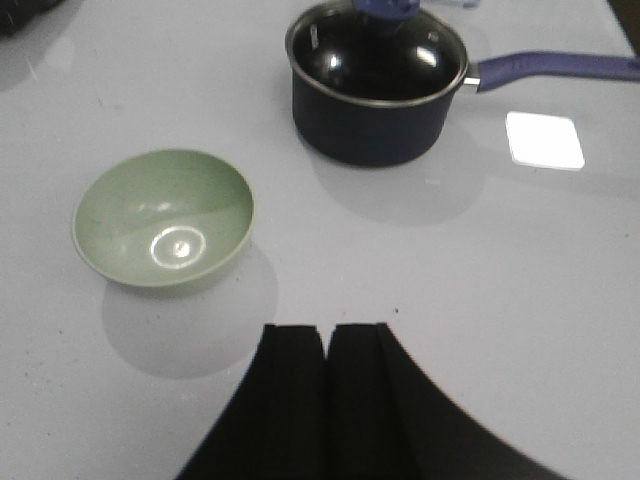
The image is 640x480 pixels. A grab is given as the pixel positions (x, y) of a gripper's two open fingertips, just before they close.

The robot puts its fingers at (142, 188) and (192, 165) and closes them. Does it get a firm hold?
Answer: No

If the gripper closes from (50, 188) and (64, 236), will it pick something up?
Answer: No

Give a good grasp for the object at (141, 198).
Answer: [[68, 257], [113, 245]]

